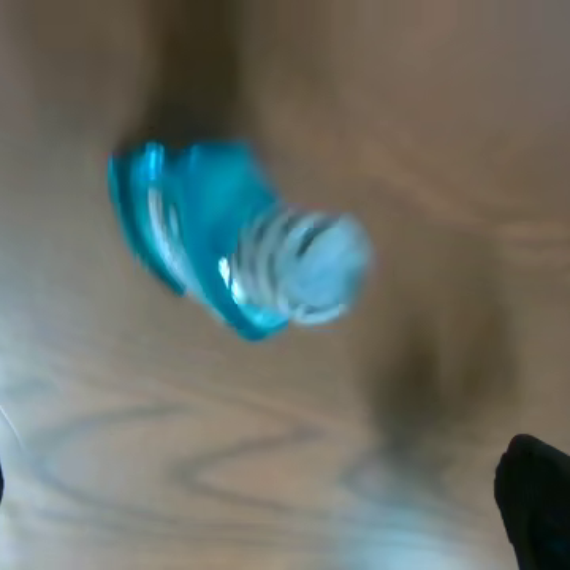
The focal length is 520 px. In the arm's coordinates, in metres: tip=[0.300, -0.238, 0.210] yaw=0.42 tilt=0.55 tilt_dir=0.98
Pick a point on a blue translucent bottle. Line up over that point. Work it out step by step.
Blue translucent bottle: at (271, 260)
Going straight down, the gripper lands at: (57, 283)
Offset right in the picture ≈ 0.057 m
Offset up in the picture ≈ 0.026 m
Picture right, in the arm's axes = (cos(yaw), sin(yaw)) = (cos(0.42), sin(0.42)) = (0.913, 0.408)
Picture up, in the arm's axes = (-sin(yaw), cos(yaw)) = (-0.408, 0.913)
Move = offset right × picture right + offset up × picture up = 0.057 × (0.913, 0.408) + 0.026 × (-0.408, 0.913) = (0.041, 0.047) m
Goal = tip + move = (0.300, -0.238) + (0.041, 0.047) = (0.341, -0.191) m
Distance to move = √(0.041² + 0.047²) = 0.062 m
Already lined up (within 0.02 m)? 0.062 ≥ 0.02, so no
